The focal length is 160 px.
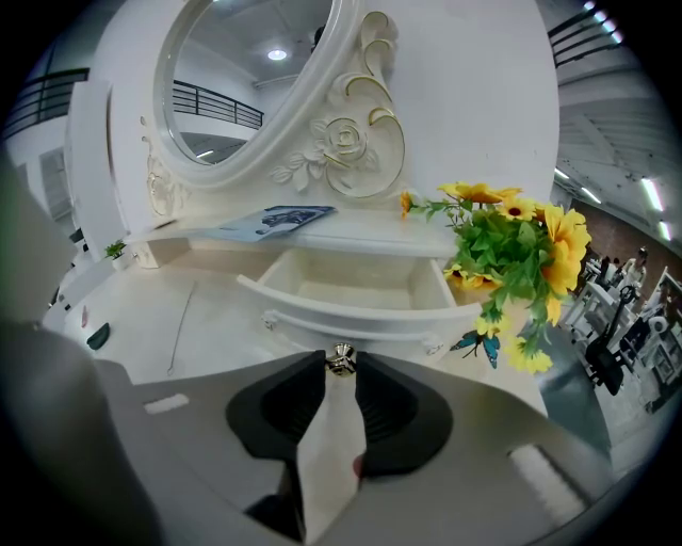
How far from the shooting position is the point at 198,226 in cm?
18.4

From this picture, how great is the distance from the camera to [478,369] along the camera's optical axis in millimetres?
122

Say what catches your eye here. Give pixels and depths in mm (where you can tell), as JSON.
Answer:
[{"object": "drawer", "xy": [352, 289], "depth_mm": 196}, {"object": "sunflowers", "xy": [512, 251]}]

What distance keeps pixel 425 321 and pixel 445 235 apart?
0.11 m

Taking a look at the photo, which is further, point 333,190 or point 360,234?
point 333,190

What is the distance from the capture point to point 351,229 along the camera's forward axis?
152 mm

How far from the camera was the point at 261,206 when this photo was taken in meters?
0.26

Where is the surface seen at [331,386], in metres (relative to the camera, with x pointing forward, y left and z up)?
(0.131, 0.008, -0.106)

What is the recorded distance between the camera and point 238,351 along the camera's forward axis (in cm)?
14.3

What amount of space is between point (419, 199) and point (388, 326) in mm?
160

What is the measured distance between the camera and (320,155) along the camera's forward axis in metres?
0.20

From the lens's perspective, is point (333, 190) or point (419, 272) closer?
point (419, 272)

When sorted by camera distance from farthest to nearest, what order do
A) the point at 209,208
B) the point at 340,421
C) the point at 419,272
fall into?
the point at 209,208, the point at 419,272, the point at 340,421

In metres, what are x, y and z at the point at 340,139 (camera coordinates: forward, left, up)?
(0.177, 0.000, 0.177)

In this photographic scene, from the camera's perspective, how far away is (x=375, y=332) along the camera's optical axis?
0.341ft

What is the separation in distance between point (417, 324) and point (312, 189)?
238mm

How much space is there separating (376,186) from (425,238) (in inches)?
4.84

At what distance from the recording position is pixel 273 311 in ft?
0.36
